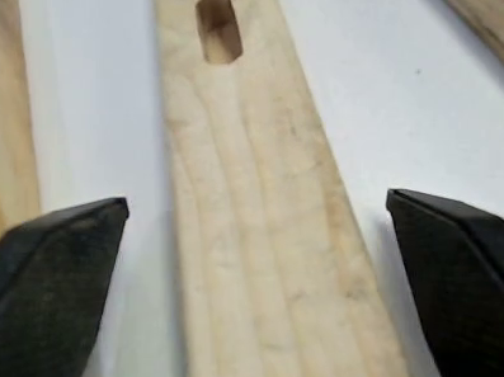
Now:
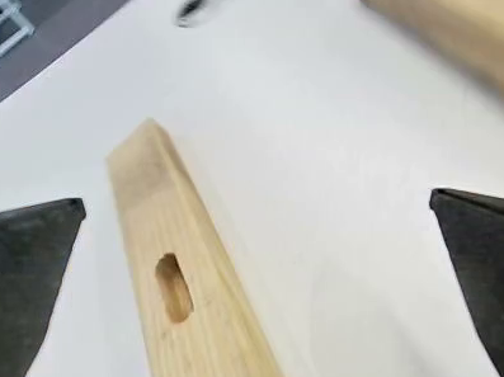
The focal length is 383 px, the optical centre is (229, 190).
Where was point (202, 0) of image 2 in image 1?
out of view
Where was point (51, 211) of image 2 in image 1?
on the gripper
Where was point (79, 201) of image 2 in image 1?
on the gripper
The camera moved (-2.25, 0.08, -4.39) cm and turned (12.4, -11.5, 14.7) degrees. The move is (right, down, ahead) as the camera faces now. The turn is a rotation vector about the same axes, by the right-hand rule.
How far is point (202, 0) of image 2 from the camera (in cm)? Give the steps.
Same point in image 1: out of view, so can't triangulate
Estimated depth ≈ 35.7 cm
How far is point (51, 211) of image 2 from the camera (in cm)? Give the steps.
Same point in image 1: it moves with the camera, so can't triangulate
Estimated depth ≈ 8.4 cm
